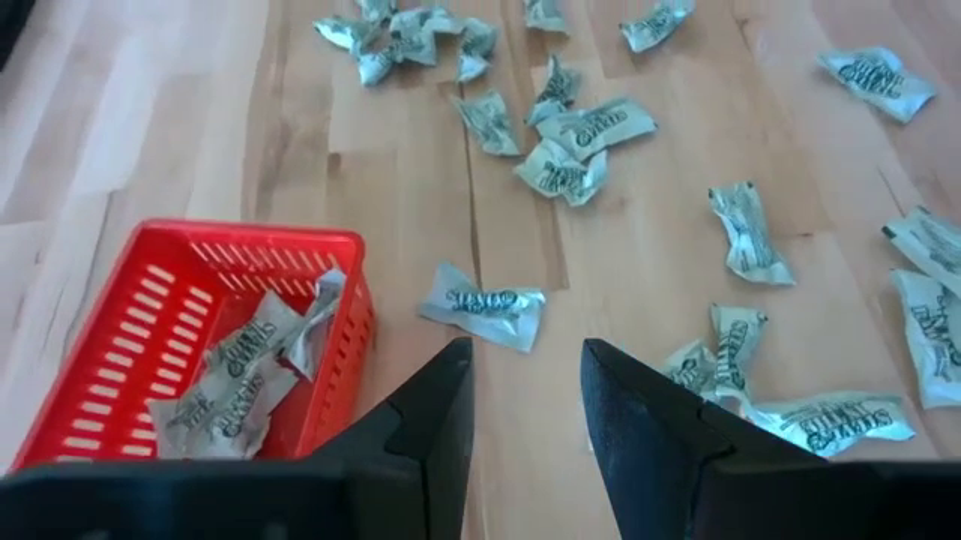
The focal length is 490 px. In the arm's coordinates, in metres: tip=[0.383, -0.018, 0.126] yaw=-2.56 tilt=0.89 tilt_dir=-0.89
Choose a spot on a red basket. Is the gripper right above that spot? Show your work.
Red basket: pixel (198, 269)
Going straight down, the gripper lands at: (542, 455)
Gap right in the image ≈ -0.164 m
Gap up in the image ≈ 0.084 m
Image right, in the arm's axes = (cos(yaw), sin(yaw)) = (cos(-2.56), sin(-2.56)) = (-0.836, -0.549)
Image up, in the arm's axes = (-sin(yaw), cos(yaw)) = (0.549, -0.836)
Move = gap right × image right + gap up × image up = -0.164 × (-0.836, -0.549) + 0.084 × (0.549, -0.836) = (0.183, 0.020) m
Goal = tip + move = (0.383, -0.018) + (0.183, 0.020) = (0.566, 0.002) m
Length of the move = √(0.183² + 0.020²) = 0.184 m
Lined up (within 0.02 m)? 0.184 ≥ 0.02, so no
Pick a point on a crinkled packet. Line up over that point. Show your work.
Crinkled packet: pixel (756, 261)
Going straight down, the gripper lands at: (542, 455)
Gap right in the image ≈ 0.105 m
Gap up in the image ≈ 0.082 m
Image right, in the arm's axes = (cos(yaw), sin(yaw)) = (cos(-2.56), sin(-2.56)) = (-0.836, -0.549)
Image up, in the arm's axes = (-sin(yaw), cos(yaw)) = (0.549, -0.836)
Move = gap right × image right + gap up × image up = 0.105 × (-0.836, -0.549) + 0.082 × (0.549, -0.836) = (-0.043, -0.126) m
Goal = tip + move = (0.383, -0.018) + (-0.043, -0.126) = (0.340, -0.144) m
Length of the move = √((-0.043)² + (-0.126)²) = 0.133 m
Lined up to begin with (within 0.02 m)? 0.133 ≥ 0.02, so no
